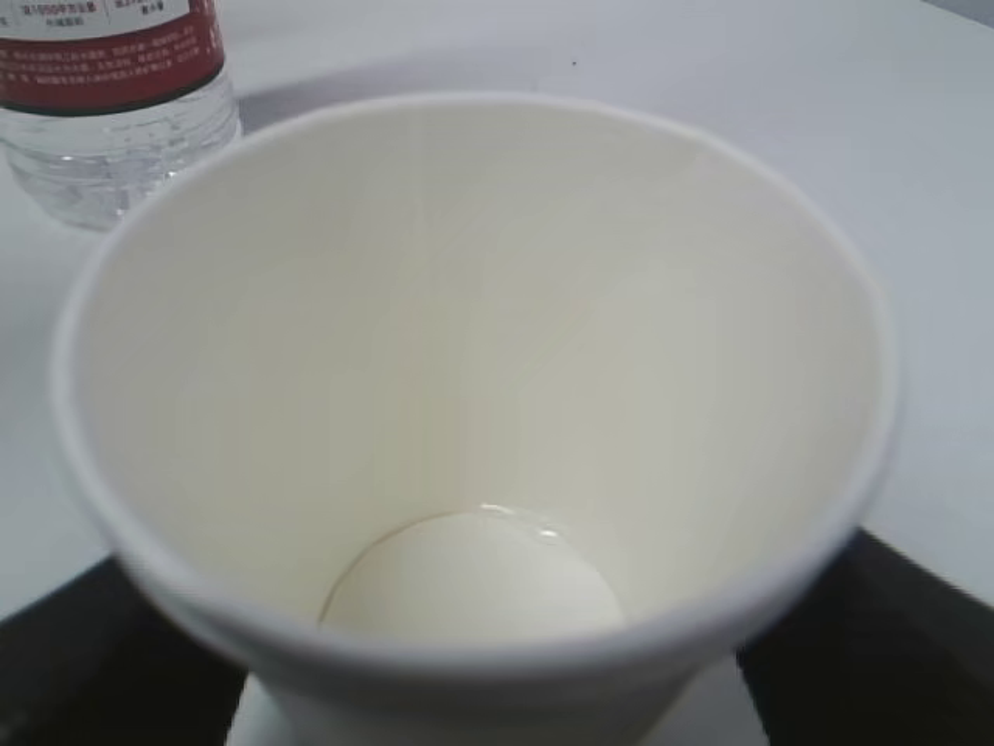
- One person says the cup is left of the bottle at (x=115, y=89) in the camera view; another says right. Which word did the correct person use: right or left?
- Right
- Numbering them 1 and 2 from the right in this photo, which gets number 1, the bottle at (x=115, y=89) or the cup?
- The cup
